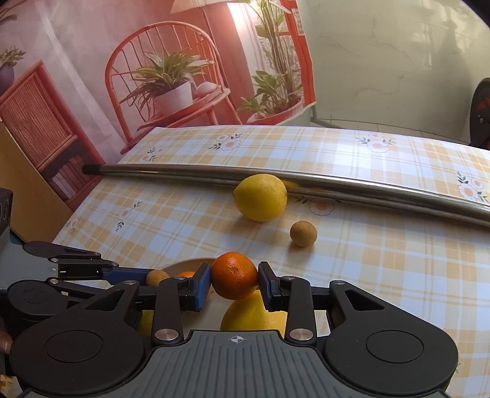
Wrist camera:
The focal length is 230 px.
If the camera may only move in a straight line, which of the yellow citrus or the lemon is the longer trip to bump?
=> the lemon
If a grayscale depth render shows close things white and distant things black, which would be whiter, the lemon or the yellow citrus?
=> the yellow citrus
